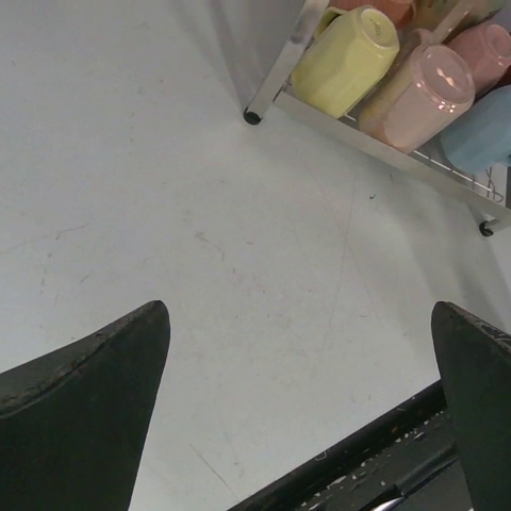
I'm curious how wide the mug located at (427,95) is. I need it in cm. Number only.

8.1

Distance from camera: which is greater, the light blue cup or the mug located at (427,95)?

light blue cup

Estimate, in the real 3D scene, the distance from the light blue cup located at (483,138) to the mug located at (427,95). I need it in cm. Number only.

13.7

